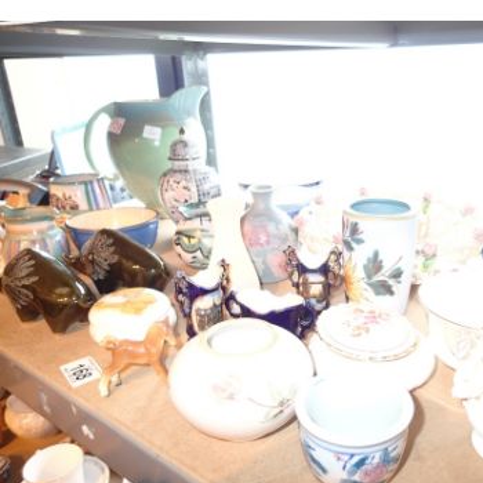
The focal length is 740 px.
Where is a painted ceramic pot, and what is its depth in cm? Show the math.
Pixel: (239, 378)
Edges: (171, 399), (309, 358)
Size in the image = sqrt((309 - 171)**2 + (399 - 358)**2) = 144 px
True size ~ 13.8 cm
Distance = focal length * true size / size in the image = 740 * 13.8 / 144 = 70.9 cm
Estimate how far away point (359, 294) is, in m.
0.892
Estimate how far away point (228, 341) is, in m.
0.744
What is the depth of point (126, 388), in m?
0.804
